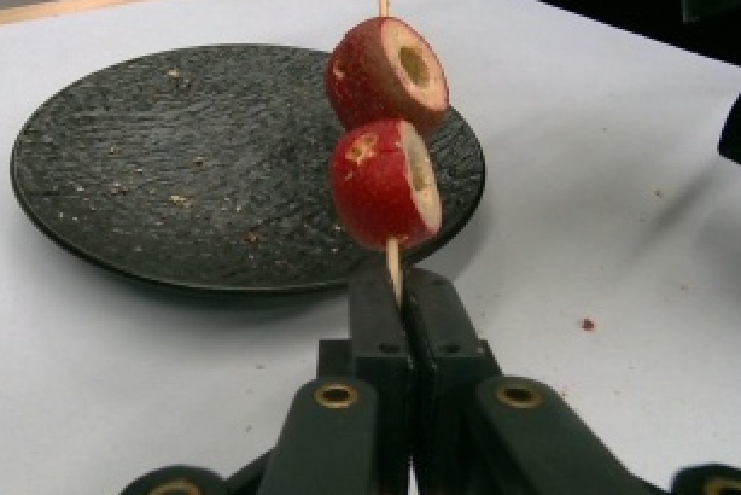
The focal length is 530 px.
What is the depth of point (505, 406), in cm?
6.8
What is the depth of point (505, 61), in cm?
39.3
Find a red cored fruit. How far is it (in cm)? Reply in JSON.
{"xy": [382, 71], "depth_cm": 13.0}
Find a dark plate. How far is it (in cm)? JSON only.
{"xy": [170, 155], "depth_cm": 24.7}
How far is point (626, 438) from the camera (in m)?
0.17
